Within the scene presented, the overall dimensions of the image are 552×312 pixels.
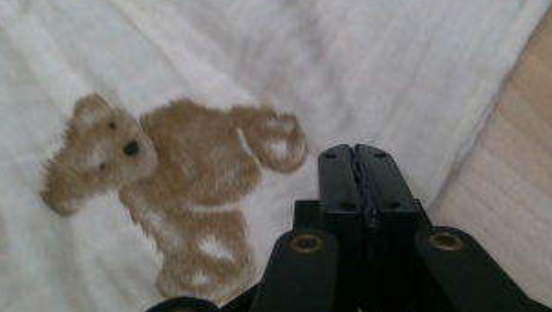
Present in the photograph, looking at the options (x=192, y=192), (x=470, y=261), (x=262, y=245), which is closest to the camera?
(x=470, y=261)

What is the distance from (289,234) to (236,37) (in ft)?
0.27

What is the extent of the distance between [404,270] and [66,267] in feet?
0.31

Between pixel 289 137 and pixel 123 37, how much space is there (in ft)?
0.22

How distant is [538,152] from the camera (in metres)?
0.11

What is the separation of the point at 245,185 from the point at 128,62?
2.27 inches

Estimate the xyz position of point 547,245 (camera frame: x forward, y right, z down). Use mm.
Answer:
(103, 76, 25)

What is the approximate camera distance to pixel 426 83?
0.12 metres

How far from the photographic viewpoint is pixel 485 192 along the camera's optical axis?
4.31 inches

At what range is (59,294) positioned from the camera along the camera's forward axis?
0.12 m

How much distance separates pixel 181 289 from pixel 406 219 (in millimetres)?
66

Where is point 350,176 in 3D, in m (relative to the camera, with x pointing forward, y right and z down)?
(0.085, 0.016, 0.004)

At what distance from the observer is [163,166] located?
123mm

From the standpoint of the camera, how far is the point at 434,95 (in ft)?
0.39

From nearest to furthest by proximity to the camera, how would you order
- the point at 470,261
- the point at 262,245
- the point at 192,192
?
1. the point at 470,261
2. the point at 262,245
3. the point at 192,192

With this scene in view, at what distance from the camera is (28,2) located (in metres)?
0.15

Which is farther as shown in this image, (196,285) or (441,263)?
(196,285)

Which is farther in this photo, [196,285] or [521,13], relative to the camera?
[521,13]

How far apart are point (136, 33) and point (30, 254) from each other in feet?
0.25

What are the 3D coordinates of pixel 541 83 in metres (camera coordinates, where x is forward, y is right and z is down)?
(0.118, 0.085, -0.023)

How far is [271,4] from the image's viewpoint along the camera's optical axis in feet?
0.45

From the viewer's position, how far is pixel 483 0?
128 millimetres
